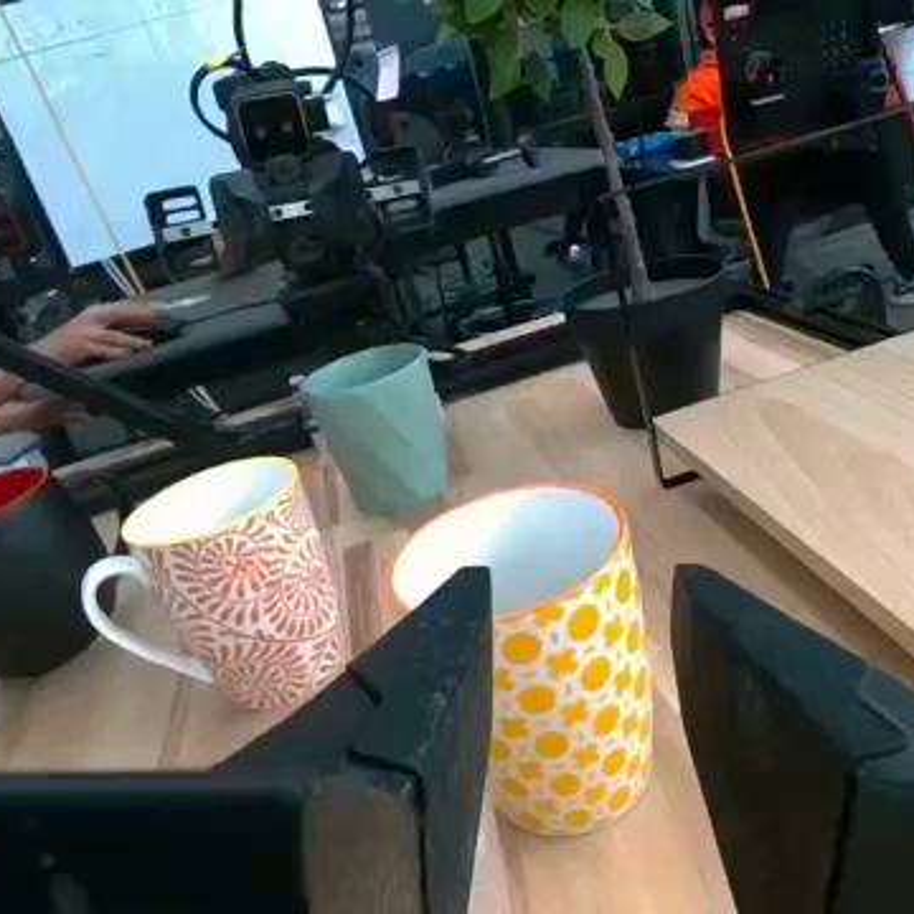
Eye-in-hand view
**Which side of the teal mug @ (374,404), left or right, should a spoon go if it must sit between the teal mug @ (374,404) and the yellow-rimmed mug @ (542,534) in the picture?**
right

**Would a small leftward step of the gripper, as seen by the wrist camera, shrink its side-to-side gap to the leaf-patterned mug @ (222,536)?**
yes

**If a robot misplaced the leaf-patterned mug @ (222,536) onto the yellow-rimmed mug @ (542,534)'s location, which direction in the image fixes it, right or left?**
left

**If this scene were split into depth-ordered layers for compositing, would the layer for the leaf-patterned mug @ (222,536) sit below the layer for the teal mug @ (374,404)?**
no

